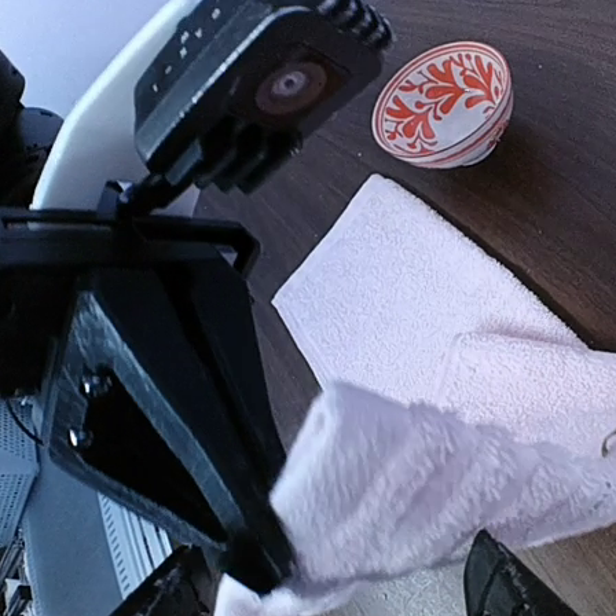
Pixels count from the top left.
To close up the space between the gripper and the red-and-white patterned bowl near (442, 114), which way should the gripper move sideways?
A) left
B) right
B
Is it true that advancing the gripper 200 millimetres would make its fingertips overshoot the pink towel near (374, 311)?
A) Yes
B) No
B
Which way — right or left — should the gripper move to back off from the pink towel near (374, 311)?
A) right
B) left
B
